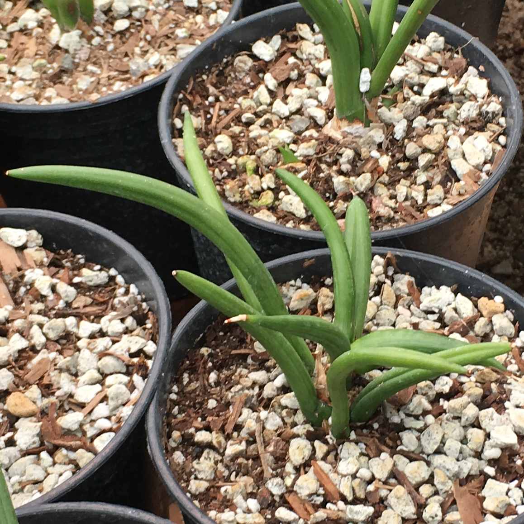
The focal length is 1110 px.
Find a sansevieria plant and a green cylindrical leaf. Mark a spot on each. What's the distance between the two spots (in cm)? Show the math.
Sansevieria plant: pixel (268, 297), depth: about 47.5 cm
Green cylindrical leaf: pixel (173, 207), depth: about 44.2 cm
Offset in the image plane: about 5.3 cm
Depth offset = 47.5 - 44.2 = 3.3 cm
Straight-line distance = sqrt(offset in the image plane^2 + depth offset^2) = sqrt(5.3^2 + 3.3^2) = 6.2 cm
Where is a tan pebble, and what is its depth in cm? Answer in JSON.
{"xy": [20, 405], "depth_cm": 54.4}
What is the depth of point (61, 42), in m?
0.717
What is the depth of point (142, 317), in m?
0.580
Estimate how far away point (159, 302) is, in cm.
55.8
